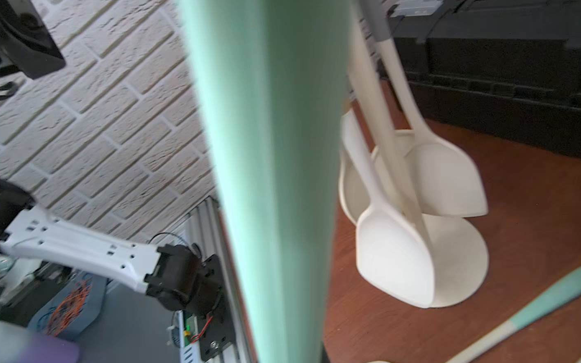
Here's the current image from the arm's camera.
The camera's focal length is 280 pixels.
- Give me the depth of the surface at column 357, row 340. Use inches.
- around 14.4 in
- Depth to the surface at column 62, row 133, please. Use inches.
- around 23.3 in
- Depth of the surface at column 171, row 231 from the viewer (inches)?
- around 30.5 in
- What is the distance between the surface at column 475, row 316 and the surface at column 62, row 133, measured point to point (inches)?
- around 31.0 in
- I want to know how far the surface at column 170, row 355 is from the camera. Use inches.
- around 20.1 in
